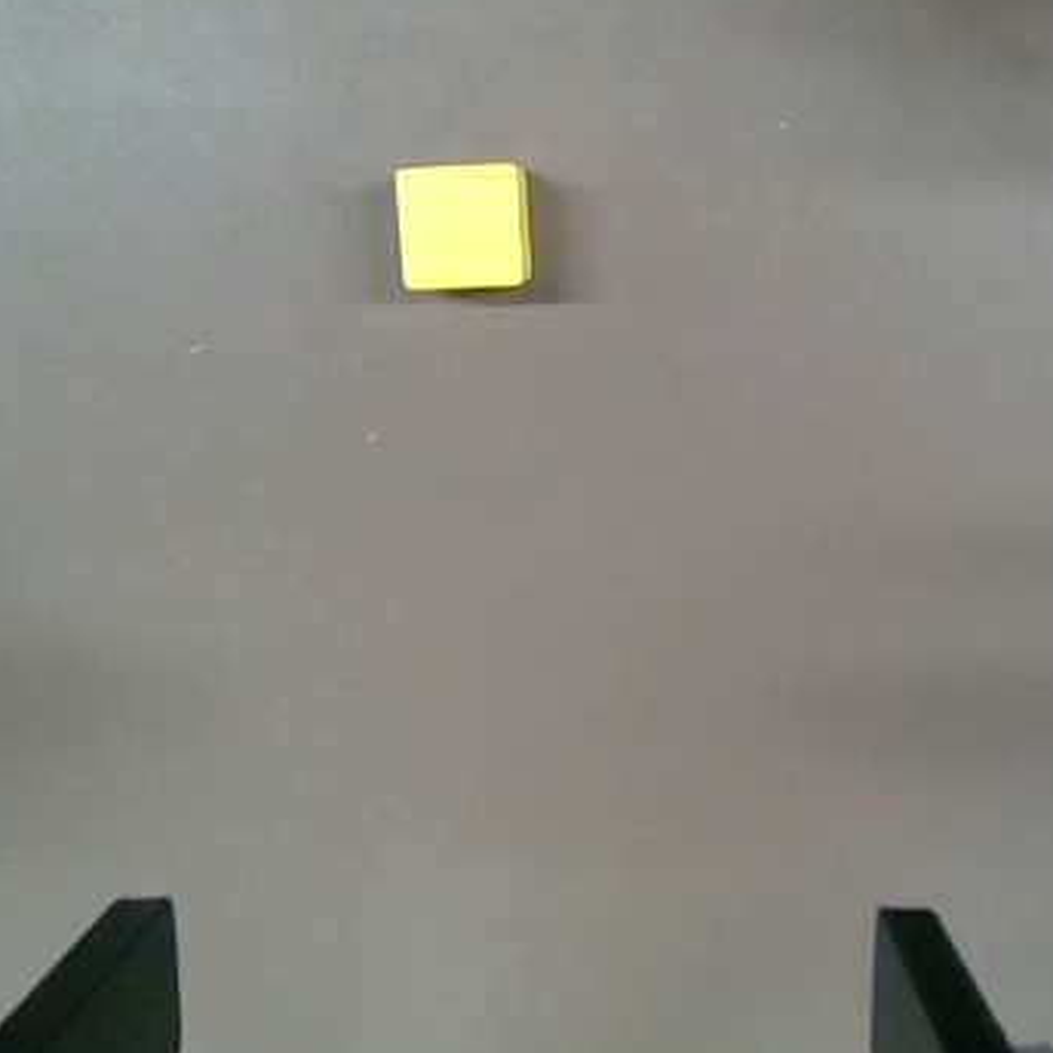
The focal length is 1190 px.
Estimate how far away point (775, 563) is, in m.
0.568
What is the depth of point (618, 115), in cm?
52.2
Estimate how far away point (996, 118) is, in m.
0.520
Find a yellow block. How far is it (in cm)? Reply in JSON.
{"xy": [462, 231], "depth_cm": 48.7}
